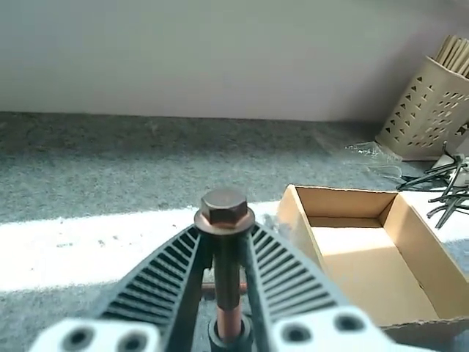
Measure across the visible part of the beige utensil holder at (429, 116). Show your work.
Actual size ≈ 15.3 cm
Opposite edges: (406, 159), (459, 74)
Size in pixels = √((459 − 406)² + (159 − 74)²) = 100 px
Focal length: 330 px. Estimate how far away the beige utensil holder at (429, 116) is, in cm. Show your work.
Depth = focal length × actual size ÷ size in pixels = 330 × 15.3 ÷ 100 = 50.5 cm
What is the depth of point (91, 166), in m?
0.373
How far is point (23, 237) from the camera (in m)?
0.287
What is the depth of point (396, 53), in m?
0.548
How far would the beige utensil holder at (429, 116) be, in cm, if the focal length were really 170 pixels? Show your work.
Depth = focal length × actual size ÷ size in pixels = 170 × 15.3 ÷ 100 = 26.0 cm
